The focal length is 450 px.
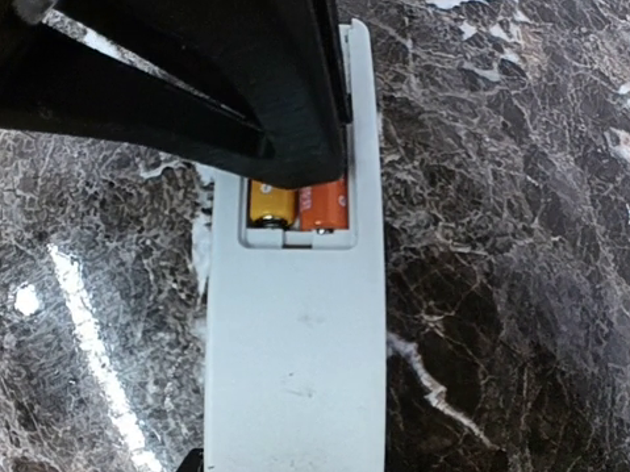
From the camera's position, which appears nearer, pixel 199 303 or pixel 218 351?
pixel 218 351

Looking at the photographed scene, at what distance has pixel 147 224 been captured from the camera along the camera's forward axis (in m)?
0.113

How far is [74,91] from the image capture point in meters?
0.059

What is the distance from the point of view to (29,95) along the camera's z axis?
55 mm

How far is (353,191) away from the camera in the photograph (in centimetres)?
9.4

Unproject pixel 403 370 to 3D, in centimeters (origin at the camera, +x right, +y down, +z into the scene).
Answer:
(2.1, 3.2, 10.3)

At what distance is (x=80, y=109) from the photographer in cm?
6.0

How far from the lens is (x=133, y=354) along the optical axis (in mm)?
104

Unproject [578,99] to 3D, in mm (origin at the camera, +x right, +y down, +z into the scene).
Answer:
(84, -43, 123)

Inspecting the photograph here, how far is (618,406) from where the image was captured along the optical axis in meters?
0.099

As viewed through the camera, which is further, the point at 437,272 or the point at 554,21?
the point at 554,21

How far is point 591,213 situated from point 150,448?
0.134m

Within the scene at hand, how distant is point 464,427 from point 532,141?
8.0 cm

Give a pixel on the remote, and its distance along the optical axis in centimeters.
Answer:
(293, 374), 8.2 centimeters

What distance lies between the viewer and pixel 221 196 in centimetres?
9.2

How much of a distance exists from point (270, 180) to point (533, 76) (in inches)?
3.72

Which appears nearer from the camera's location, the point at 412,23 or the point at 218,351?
the point at 218,351
